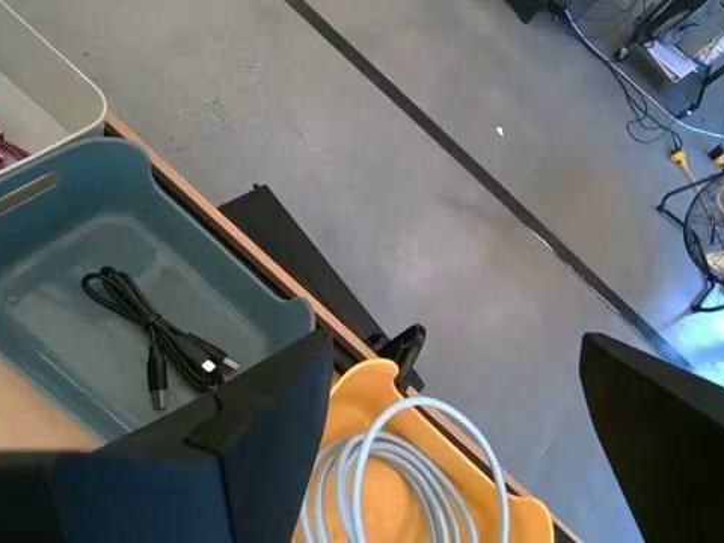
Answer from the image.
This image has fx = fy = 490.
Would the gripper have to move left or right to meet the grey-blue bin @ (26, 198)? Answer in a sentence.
The lateral correction needed for the grey-blue bin @ (26, 198) is to the left.

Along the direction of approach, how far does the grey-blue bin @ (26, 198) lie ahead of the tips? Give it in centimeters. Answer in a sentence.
In the gripper's forward direction, the gap from the tips to the grey-blue bin @ (26, 198) measures 21.1 centimeters.

